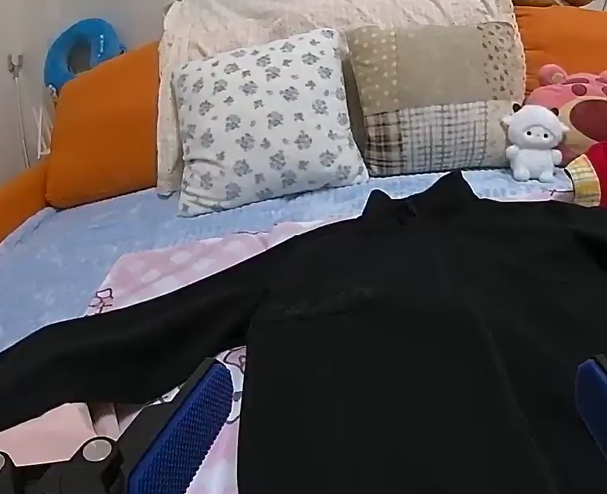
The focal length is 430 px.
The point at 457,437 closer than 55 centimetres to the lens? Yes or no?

yes

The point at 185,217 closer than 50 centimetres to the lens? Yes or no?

no

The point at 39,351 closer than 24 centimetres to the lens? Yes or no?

no

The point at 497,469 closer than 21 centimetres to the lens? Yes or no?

no

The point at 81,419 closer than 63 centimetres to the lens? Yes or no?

yes

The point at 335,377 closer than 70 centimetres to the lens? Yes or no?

yes

